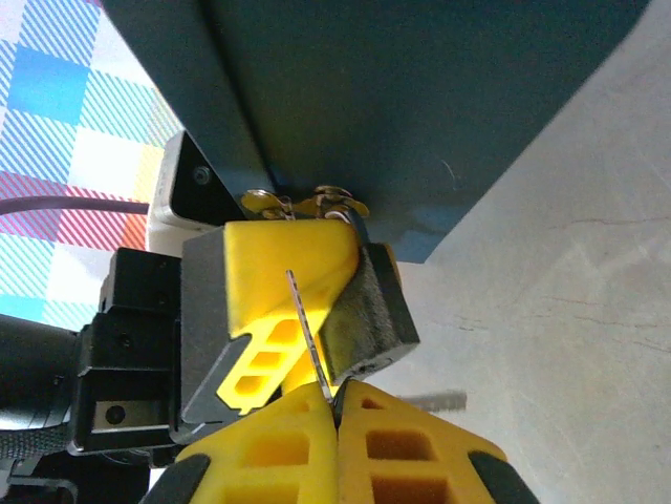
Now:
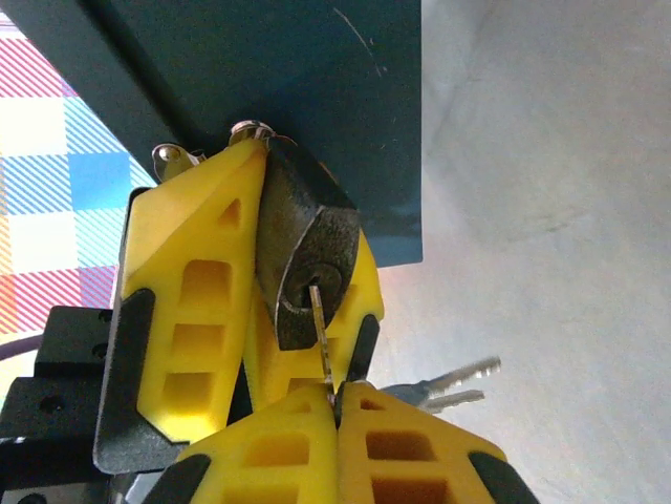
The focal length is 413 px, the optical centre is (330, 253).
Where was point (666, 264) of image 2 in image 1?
[518, 382]
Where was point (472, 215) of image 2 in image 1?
[411, 288]
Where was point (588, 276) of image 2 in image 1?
[474, 369]
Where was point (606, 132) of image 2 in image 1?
[515, 287]
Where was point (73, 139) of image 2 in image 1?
[29, 30]
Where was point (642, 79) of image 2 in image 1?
[543, 268]
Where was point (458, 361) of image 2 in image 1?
hidden
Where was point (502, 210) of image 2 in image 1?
[434, 297]
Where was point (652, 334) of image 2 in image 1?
[498, 420]
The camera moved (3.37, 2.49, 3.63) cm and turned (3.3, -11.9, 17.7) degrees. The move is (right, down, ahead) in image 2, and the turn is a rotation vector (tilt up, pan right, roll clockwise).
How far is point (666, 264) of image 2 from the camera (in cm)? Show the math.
Same point in image 1: (518, 382)
Lens distortion: small
With the camera's turn undone = (518, 382) rotated by (-3.3, 11.9, -17.7) degrees = (679, 340)
Shift in y = 340 - 264 = 76 px
Pixels from centre = 340 - 253 = 87 px
Depth = (focal length × move down - pixels from centre × move ahead) / shift = (413 × 2.49 - 87 × 3.63) / 76 = (1028.37 - 315.81) / 76 = 712.56 / 76 = 9.4 cm
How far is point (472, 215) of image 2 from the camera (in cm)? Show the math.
Same point in image 1: (411, 288)
Lens distortion: small
With the camera's turn undone = (411, 288) rotated by (-3.3, 11.9, -17.7) degrees = (516, 273)
Shift in y = 273 - 215 = 58 px
Pixels from centre = 273 - 253 = 20 px
Depth = (focal length × move down - pixels from centre × move ahead) / shift = (413 × 2.49 - 20 × 3.63) / 58 = (1028.37 - 72.6) / 58 = 955.77 / 58 = 16.5 cm
